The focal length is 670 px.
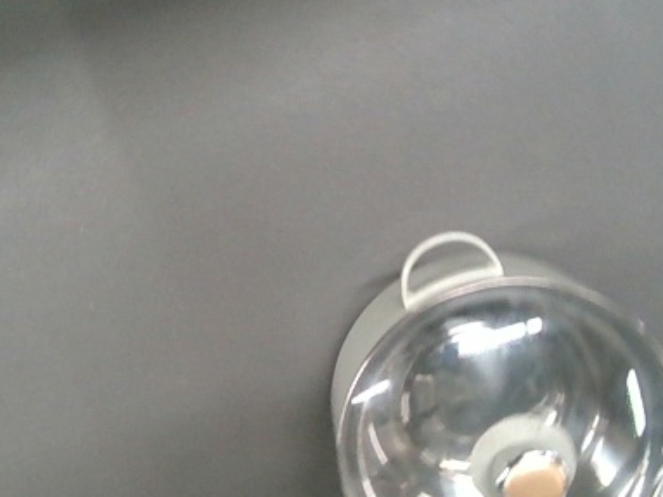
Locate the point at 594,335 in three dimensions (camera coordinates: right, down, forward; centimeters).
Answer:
(19.2, 6.4, 49.0)

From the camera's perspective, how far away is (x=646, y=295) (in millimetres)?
585

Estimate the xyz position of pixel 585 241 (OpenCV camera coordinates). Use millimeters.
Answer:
(217, -5, 580)

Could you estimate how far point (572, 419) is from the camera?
55.7 cm

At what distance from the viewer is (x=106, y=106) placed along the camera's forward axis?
56.0cm

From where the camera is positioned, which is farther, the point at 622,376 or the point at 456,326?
the point at 456,326

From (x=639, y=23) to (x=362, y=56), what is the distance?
8.90 inches

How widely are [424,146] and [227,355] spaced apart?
0.810 ft

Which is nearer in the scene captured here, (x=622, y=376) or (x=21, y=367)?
(x=622, y=376)

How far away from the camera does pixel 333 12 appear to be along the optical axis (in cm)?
55.8

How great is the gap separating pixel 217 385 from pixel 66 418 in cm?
14.1

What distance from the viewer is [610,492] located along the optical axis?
48.3 centimetres

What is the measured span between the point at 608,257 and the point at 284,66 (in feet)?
1.04

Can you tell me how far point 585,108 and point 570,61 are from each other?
0.04 metres

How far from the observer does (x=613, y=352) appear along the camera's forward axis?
49.1 cm

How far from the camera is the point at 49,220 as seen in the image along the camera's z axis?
56.9 cm

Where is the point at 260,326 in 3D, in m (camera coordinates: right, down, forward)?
(-0.062, 0.069, 0.582)

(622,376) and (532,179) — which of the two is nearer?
(622,376)

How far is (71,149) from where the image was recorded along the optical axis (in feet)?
1.85

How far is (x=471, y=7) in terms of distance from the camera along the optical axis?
0.56 metres

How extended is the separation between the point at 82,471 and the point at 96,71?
0.35 m
